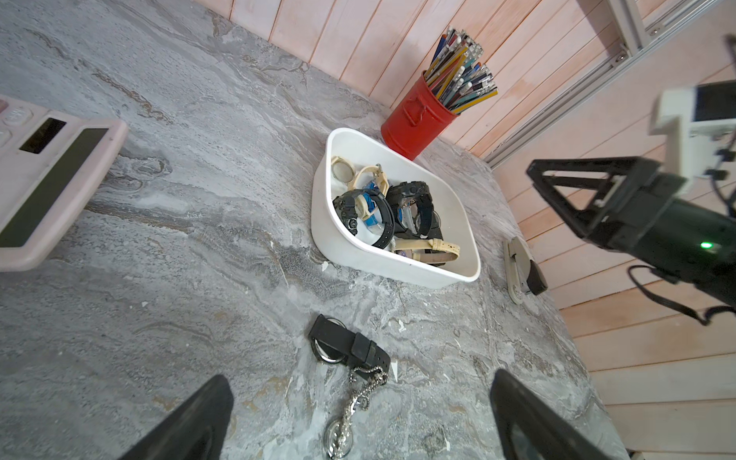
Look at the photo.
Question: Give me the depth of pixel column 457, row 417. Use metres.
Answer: 0.305 metres

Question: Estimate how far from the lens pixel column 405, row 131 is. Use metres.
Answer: 0.469 metres

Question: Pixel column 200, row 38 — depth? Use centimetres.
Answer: 34.1 centimetres

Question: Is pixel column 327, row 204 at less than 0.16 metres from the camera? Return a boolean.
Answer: False

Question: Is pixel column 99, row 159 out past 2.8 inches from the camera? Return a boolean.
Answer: True

